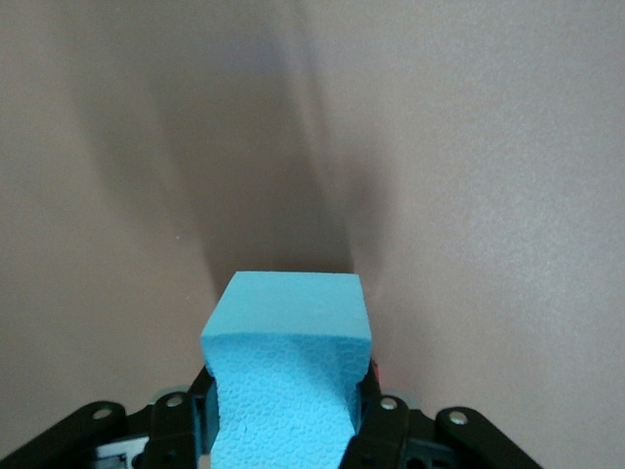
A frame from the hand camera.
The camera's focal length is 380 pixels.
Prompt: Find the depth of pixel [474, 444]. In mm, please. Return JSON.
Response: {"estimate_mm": 96}

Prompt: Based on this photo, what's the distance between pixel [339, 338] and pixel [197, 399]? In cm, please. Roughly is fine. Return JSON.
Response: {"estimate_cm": 5}

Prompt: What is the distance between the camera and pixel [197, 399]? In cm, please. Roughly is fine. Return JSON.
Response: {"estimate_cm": 12}

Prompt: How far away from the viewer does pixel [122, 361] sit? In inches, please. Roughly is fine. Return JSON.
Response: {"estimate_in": 9}

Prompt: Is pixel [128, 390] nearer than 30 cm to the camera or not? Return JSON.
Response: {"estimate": true}

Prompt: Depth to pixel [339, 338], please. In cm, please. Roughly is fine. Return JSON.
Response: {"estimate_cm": 12}

